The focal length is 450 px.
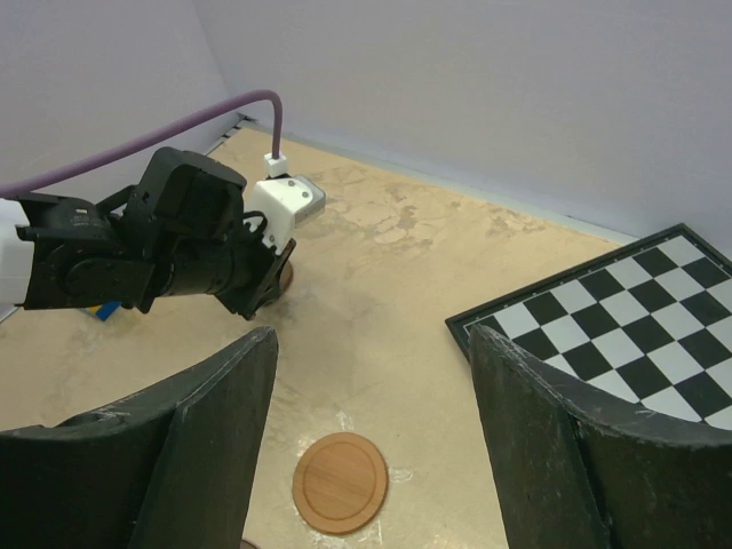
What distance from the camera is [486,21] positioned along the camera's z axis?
1.609 feet

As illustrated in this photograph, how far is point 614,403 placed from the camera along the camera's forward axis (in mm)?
83

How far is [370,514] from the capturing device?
397mm

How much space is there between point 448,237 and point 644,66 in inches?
10.86

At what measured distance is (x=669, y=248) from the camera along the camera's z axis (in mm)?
511

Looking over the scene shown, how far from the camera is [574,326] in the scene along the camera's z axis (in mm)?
466

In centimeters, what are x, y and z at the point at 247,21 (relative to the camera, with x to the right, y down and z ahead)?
(-19.7, -40.3, 69.0)

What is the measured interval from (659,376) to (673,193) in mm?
222

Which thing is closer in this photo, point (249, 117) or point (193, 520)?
point (193, 520)

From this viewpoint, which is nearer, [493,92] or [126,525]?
[126,525]

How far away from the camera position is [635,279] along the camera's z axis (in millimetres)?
492

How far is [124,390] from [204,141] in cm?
50.6

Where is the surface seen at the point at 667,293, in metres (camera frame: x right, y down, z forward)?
(0.312, 0.013, 0.476)

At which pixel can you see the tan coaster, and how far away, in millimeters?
(339, 482), 418 millimeters

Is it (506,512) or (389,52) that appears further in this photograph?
(389,52)

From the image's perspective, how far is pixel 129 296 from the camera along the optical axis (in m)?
0.333

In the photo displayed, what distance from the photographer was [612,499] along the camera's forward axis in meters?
0.061

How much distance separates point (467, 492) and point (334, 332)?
22.2 cm
